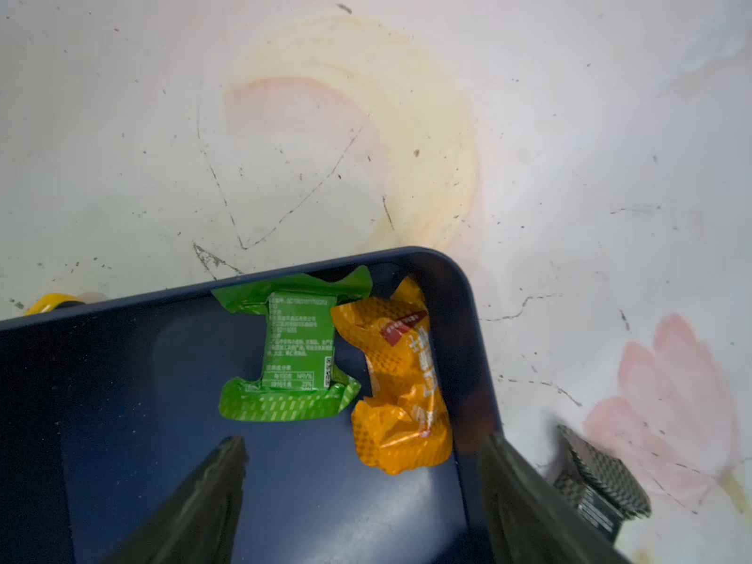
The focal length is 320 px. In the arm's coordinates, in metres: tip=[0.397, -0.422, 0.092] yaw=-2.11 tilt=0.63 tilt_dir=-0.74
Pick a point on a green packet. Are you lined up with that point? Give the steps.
Green packet: at (295, 351)
Where the gripper would land if lowered straight down: (345, 405)
Gap right in the picture ≈ -0.024 m
Gap up in the picture ≈ 0.024 m
Picture right, in the arm's axes = (cos(yaw), sin(yaw)) = (cos(-2.11), sin(-2.11)) = (-0.513, -0.858)
Picture up, in the arm's axes = (-sin(yaw), cos(yaw)) = (0.858, -0.513)
Move = gap right × picture right + gap up × picture up = -0.024 × (-0.513, -0.858) + 0.024 × (0.858, -0.513) = (0.033, 0.008) m
Goal = tip + move = (0.397, -0.422) + (0.033, 0.008) = (0.430, -0.414) m
Length of the move = √(0.033² + 0.008²) = 0.034 m
Lined up (within 0.02 m)? 0.034 ≥ 0.02, so no
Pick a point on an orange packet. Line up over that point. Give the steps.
Orange packet: at (401, 386)
Where the gripper would land if lowered straight down: (345, 405)
Gap right in the picture ≈ 0.025 m
Gap up in the picture ≈ 0.008 m
Picture right, in the arm's axes = (cos(yaw), sin(yaw)) = (cos(-2.11), sin(-2.11)) = (-0.513, -0.858)
Picture up, in the arm's axes = (-sin(yaw), cos(yaw)) = (0.858, -0.513)
Move = gap right × picture right + gap up × picture up = 0.025 × (-0.513, -0.858) + 0.008 × (0.858, -0.513) = (-0.006, -0.026) m
Goal = tip + move = (0.397, -0.422) + (-0.006, -0.026) = (0.391, -0.448) m
Length of the move = √((-0.006)² + (-0.026)²) = 0.027 m
Lined up before moving (within 0.02 m)? 0.027 ≥ 0.02, so no
